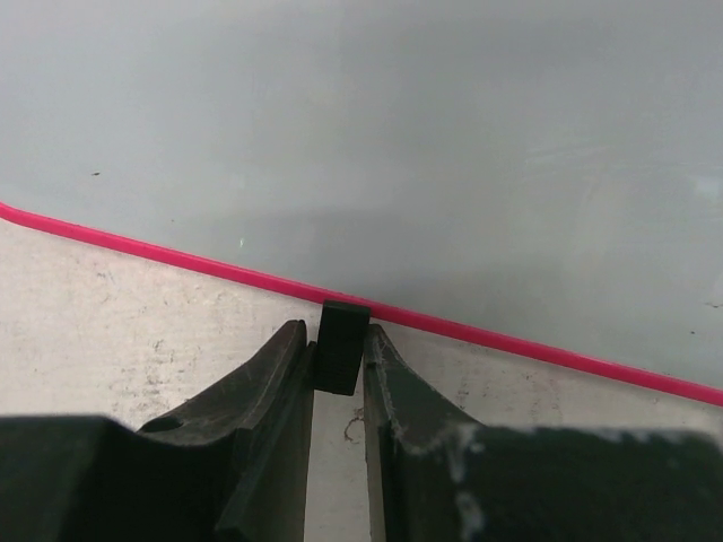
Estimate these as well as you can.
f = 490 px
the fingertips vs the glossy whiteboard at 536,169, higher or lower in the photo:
lower
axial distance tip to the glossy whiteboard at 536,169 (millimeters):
58
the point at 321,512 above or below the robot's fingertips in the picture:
below
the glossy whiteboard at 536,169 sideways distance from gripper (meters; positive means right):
+0.070
